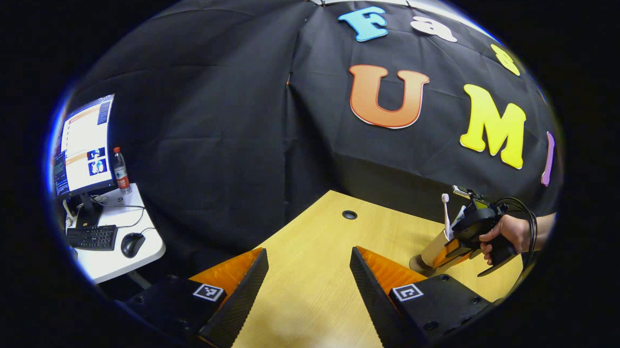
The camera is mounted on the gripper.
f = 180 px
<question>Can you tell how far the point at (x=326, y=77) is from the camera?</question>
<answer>60.2 centimetres</answer>
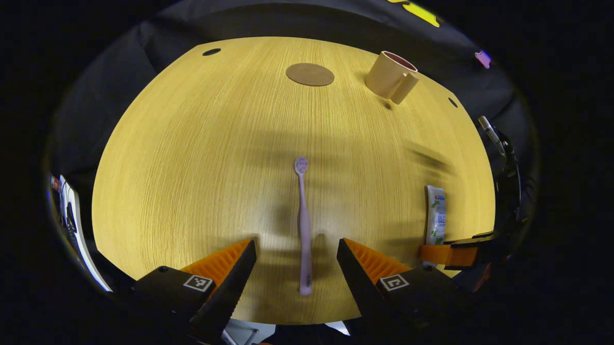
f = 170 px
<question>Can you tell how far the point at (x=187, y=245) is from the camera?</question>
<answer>11.5 centimetres</answer>
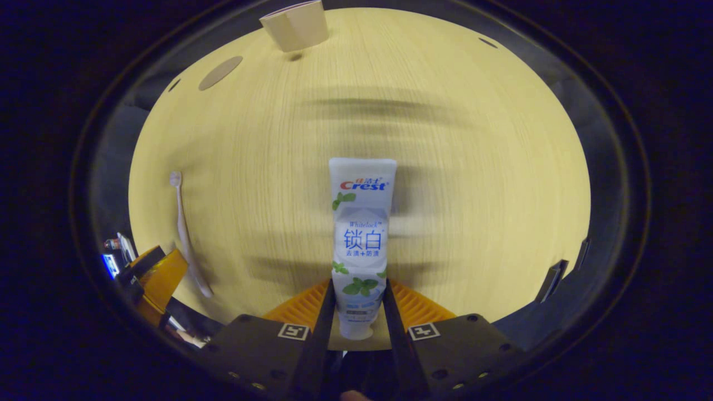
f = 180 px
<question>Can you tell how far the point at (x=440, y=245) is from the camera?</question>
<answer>13.1 centimetres</answer>
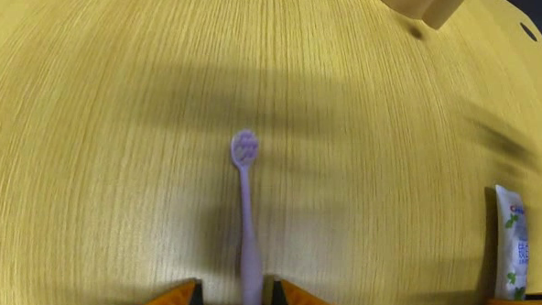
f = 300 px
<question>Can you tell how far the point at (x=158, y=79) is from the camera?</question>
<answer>15.1 centimetres</answer>
